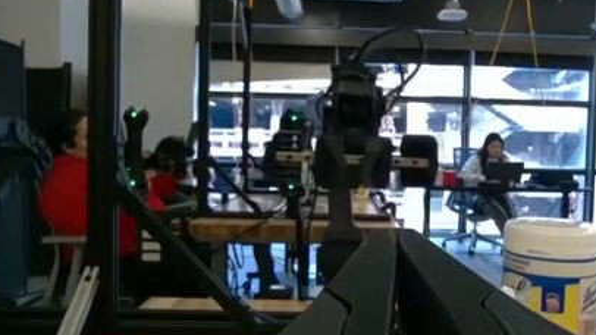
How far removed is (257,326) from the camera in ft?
2.365

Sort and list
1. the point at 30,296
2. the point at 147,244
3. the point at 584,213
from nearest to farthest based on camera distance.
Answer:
the point at 147,244, the point at 30,296, the point at 584,213

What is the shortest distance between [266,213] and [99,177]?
113.7 centimetres

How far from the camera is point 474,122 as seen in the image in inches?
173.02

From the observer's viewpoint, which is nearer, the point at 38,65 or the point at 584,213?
the point at 38,65

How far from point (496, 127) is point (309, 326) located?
470.4 cm

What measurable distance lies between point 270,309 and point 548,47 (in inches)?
174.48

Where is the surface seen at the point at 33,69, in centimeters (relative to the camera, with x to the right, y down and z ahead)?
(-187.7, -69.7, 366.1)

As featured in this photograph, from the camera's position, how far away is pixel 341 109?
555mm

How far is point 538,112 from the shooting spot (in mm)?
4302

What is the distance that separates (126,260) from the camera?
1837mm

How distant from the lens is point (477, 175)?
3958mm

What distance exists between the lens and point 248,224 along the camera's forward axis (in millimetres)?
1744

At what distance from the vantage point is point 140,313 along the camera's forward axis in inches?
30.86

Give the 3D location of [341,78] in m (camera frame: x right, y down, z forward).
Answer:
(0.054, -0.107, 0.578)

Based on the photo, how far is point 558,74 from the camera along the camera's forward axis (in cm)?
426.5

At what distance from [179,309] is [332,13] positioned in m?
4.051

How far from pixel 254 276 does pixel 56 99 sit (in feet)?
6.490

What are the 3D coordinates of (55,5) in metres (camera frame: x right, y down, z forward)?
(-1.732, -1.168, 3.669)

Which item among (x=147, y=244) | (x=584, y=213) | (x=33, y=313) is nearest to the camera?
(x=33, y=313)

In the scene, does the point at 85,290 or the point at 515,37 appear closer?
the point at 85,290

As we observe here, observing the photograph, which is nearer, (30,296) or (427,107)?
(30,296)

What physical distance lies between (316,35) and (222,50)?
1014 millimetres
